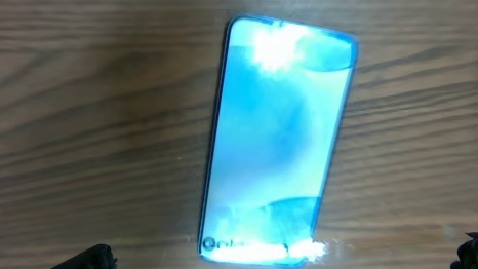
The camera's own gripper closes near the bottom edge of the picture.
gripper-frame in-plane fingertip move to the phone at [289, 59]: 0.3 inches to the right, then 1.3 inches up
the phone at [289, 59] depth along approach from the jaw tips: 4.7 inches
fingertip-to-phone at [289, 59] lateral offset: 0.3 inches to the right
